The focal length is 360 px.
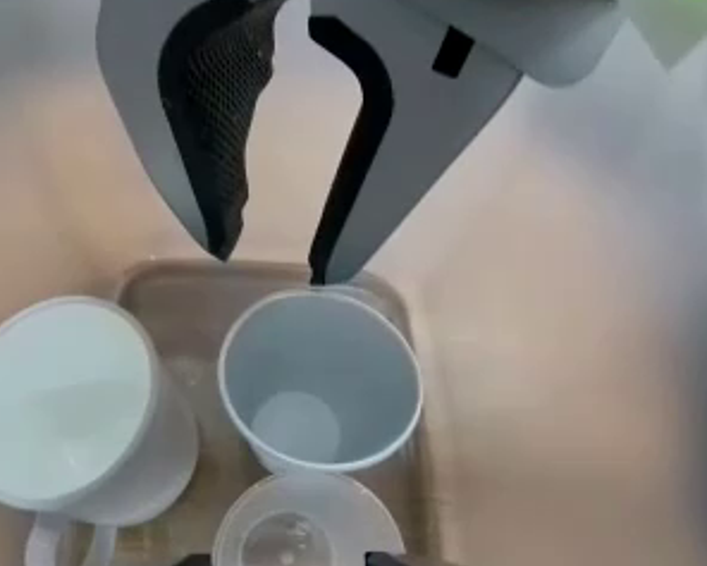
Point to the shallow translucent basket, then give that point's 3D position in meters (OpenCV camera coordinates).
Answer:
[149, 283], at (-0.149, -0.006, 0.242)

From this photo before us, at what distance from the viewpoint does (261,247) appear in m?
0.291

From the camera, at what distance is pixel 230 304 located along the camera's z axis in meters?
0.249

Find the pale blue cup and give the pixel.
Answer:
(316, 390)

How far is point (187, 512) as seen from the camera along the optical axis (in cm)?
15.2

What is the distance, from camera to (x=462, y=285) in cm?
32.8

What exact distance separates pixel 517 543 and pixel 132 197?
0.414 meters

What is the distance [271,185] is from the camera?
1.138 feet

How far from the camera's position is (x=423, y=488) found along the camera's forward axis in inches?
7.94

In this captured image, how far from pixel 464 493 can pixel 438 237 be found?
0.767ft

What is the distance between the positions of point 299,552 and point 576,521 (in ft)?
0.690

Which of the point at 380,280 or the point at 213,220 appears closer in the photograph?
the point at 213,220

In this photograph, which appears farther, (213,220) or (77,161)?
(77,161)

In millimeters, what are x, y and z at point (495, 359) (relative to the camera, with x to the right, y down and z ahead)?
(116, 57, 285)

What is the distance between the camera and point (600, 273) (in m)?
0.421

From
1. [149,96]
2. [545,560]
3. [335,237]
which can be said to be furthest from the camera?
[545,560]

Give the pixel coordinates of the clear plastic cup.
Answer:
(292, 543)

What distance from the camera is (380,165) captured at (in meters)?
0.092

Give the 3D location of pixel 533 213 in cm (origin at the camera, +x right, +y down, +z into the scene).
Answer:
(22.2, -9.2, 45.1)

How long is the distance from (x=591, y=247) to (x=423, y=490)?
40.2 cm
